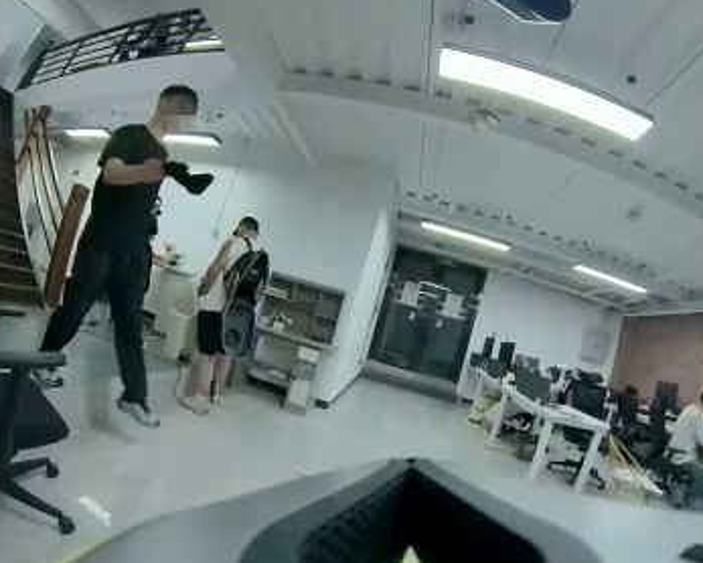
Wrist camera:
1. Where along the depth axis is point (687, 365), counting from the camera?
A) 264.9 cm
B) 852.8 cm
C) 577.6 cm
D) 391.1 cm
A
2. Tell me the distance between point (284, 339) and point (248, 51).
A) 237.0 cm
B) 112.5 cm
A
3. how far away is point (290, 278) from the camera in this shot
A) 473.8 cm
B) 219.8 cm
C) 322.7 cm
C
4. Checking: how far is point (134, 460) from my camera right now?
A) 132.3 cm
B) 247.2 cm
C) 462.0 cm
A
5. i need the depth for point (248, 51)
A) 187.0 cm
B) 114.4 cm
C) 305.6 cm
A
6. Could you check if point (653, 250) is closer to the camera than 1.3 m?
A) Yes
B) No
B
